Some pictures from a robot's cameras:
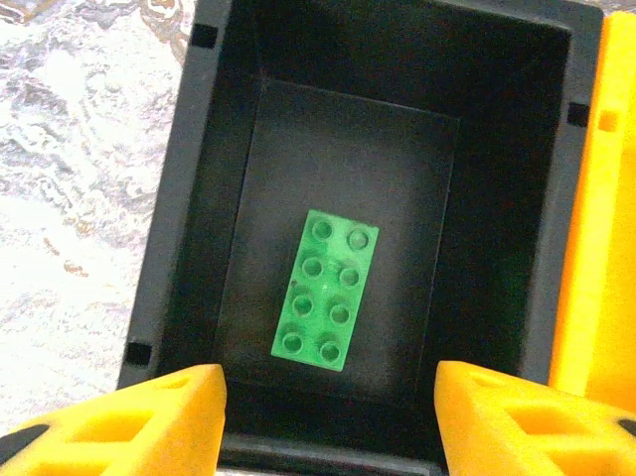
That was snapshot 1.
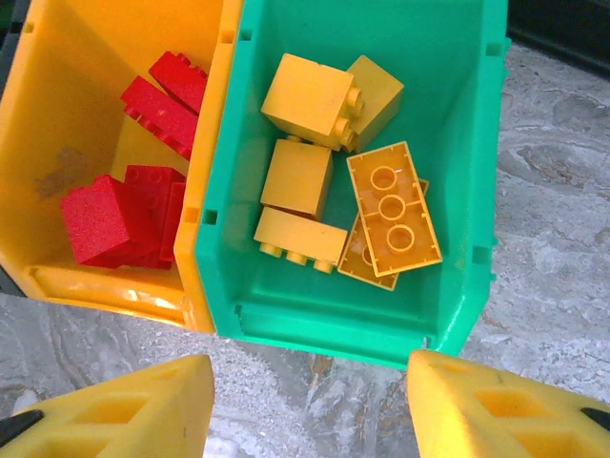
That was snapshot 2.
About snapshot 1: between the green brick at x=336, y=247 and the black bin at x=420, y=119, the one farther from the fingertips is the black bin.
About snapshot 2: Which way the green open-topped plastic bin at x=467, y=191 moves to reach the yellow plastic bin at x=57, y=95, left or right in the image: left.
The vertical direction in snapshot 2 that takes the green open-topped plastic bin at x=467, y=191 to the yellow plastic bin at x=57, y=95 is up.
